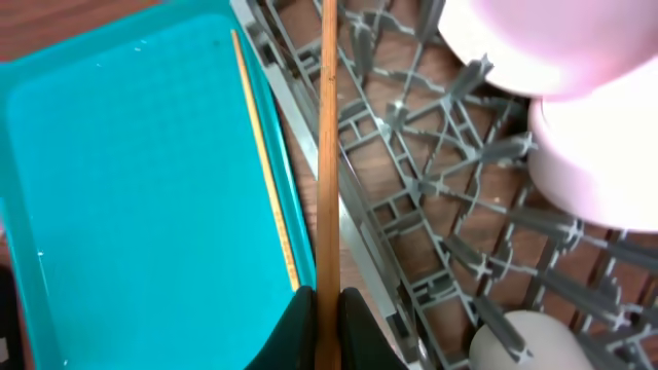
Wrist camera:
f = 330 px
the surface at (486,128) observed depth: 10 inches
wooden chopstick (x, y): (329,154)
depth of the surface at (467,215): 11 inches
pale bowl position in the image: (595,163)
